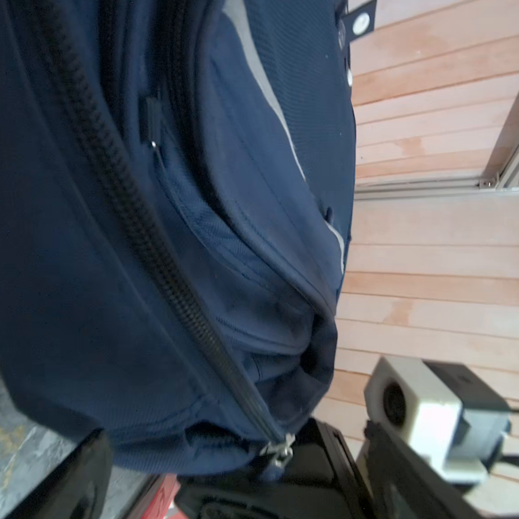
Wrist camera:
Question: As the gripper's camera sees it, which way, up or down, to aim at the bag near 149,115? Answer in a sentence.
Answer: The answer is up.

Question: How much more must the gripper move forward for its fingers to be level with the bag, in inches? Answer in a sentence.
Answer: That'd be 1 inch.

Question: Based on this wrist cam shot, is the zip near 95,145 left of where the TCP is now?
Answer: Yes.

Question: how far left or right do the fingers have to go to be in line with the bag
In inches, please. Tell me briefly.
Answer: 1 inch left to line up with the bag.

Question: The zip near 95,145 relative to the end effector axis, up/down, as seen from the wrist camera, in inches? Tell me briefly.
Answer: Roughly 3 inches up.

